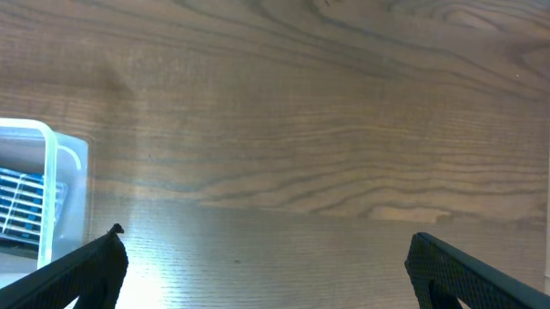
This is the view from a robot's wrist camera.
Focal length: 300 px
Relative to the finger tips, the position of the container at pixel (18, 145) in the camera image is higher.
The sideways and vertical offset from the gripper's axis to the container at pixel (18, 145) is 288 mm left and 67 mm down.
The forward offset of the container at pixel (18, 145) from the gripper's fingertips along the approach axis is 238 mm.
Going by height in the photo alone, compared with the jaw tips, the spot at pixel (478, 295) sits lower.
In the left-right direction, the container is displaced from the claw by 288 mm left.
